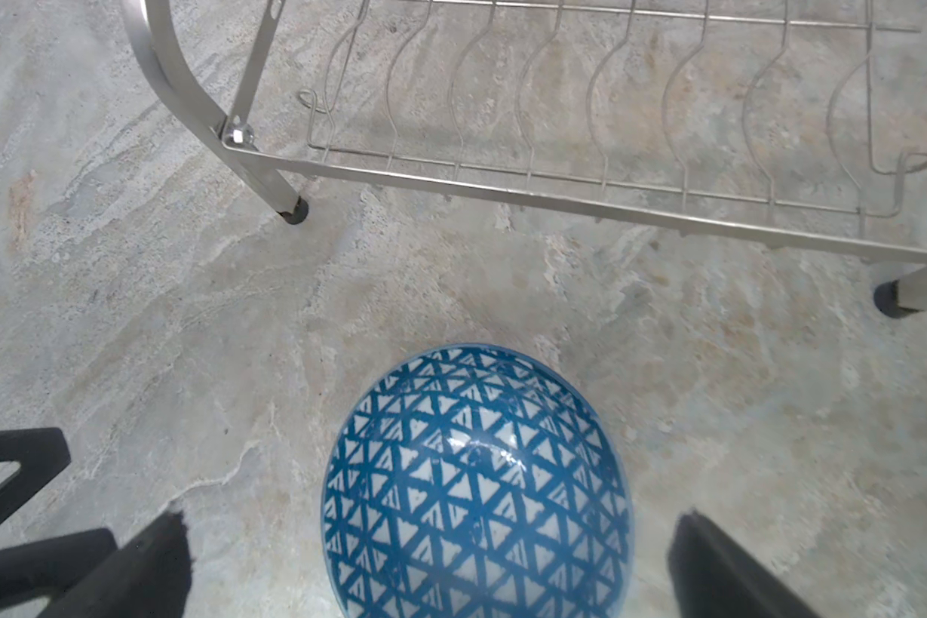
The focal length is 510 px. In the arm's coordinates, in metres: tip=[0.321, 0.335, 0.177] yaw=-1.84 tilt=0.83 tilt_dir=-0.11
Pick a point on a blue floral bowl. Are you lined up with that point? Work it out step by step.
Blue floral bowl: pixel (477, 500)
Spot straight below the gripper: (480, 502)
Gap right in the image: about -0.001 m
Gap up in the image: about 0.001 m
Image right, in the arm's axes = (cos(yaw), sin(yaw)) = (cos(-1.84), sin(-1.84)) = (-0.266, -0.964)
Image up, in the arm's axes = (-sin(yaw), cos(yaw)) = (0.964, -0.266)
Move = gap right * image right + gap up * image up = -0.001 * (-0.266, -0.964) + 0.001 * (0.964, -0.266) = (0.001, 0.001) m
Goal = tip + move = (0.321, 0.335) + (0.001, 0.001) = (0.322, 0.336) m
Distance to move = sqrt(0.001^2 + 0.001^2) = 0.001 m
Lined up (within 0.02 m)? 0.001 < 0.02, so yes
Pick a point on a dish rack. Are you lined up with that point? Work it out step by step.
Dish rack: pixel (632, 176)
Spot straight below the gripper: (480, 502)
Gap right in the image: about 0.080 m
Gap up in the image: about 0.150 m
Image right, in the arm's axes = (cos(yaw), sin(yaw)) = (cos(-1.84), sin(-1.84)) = (-0.266, -0.964)
Image up, in the arm's axes = (-sin(yaw), cos(yaw)) = (0.964, -0.266)
Move = gap right * image right + gap up * image up = 0.080 * (-0.266, -0.964) + 0.150 * (0.964, -0.266) = (0.123, -0.117) m
Goal = tip + move = (0.321, 0.335) + (0.123, -0.117) = (0.444, 0.218) m
Distance to move = sqrt(0.123^2 + (-0.117)^2) = 0.170 m
Lined up (within 0.02 m)? 0.170 >= 0.02, so no
